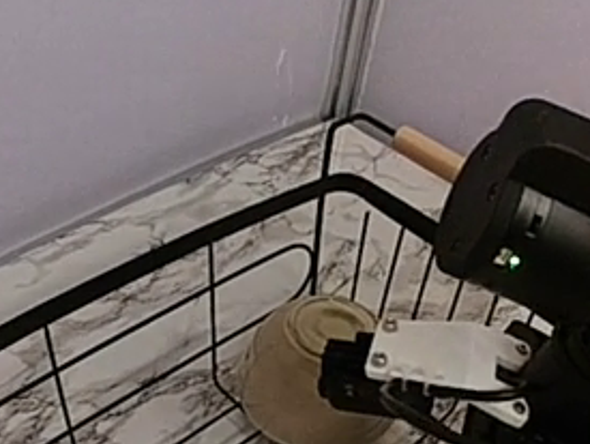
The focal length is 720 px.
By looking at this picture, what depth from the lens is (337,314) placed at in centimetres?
47.8

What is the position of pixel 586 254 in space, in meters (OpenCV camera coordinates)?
(0.098, 0.009, 0.230)

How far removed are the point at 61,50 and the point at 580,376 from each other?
19.43 inches

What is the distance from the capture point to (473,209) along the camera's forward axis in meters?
0.248

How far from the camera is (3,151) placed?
591 millimetres

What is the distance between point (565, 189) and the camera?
0.742ft

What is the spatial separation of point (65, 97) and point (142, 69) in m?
0.083

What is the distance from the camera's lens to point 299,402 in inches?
17.61

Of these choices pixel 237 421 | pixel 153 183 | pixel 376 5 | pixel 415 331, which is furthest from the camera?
pixel 376 5

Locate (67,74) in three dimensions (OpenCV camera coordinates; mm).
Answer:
(-198, -131, 606)

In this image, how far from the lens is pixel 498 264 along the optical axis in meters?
0.236

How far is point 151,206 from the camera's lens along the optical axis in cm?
70.1

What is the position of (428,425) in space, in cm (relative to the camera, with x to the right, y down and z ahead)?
(5.7, 8.7, 29.8)

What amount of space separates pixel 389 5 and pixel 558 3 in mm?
219

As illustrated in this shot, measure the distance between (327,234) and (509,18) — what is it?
0.304m

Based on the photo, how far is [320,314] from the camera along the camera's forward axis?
47.6 centimetres

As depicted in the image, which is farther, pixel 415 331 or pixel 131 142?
pixel 131 142

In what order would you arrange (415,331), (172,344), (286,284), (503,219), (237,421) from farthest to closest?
1. (286,284)
2. (172,344)
3. (237,421)
4. (415,331)
5. (503,219)

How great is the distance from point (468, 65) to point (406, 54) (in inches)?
3.37

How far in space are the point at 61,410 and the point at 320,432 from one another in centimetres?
19.2

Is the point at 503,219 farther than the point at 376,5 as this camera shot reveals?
No

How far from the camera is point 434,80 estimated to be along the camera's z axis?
2.707ft

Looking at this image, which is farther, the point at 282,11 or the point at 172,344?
the point at 282,11
